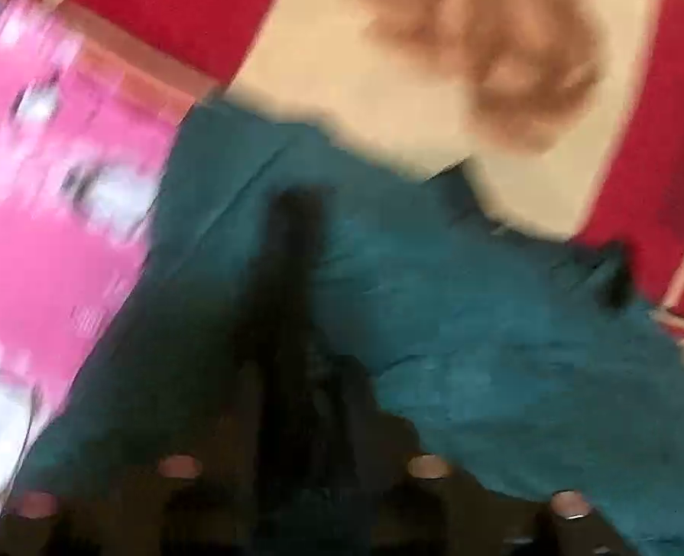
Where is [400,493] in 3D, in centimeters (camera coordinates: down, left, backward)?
(3.7, -1.1, -7.6)

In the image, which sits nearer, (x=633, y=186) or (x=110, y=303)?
(x=110, y=303)

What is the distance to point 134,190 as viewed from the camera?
0.221m

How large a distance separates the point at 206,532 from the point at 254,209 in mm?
120

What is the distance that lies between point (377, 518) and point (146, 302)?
10.0 centimetres

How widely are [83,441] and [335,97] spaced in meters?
0.254

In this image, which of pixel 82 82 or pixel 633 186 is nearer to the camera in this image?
pixel 82 82

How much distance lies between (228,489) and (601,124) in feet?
1.156

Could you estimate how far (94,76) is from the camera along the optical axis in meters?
0.260

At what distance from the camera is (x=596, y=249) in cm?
32.8

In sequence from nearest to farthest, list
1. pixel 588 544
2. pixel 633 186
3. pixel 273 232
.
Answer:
1. pixel 588 544
2. pixel 273 232
3. pixel 633 186

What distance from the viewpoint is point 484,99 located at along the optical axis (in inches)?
11.69

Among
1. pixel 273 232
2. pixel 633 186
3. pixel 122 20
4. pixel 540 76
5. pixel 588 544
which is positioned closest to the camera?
pixel 588 544

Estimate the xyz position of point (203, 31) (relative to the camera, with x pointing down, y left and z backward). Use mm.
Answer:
(-159, 86, -264)

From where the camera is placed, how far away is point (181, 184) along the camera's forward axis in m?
0.172

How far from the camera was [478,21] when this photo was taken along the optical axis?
282 millimetres

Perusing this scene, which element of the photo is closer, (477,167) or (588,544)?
(588,544)

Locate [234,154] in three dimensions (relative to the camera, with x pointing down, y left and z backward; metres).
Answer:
(-0.050, 0.043, -0.183)

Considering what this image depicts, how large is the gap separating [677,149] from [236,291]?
1.253 feet

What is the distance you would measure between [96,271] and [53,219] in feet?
0.120

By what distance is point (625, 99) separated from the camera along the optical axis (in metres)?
0.302

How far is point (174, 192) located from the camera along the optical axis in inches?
6.68

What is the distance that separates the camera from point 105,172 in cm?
22.0
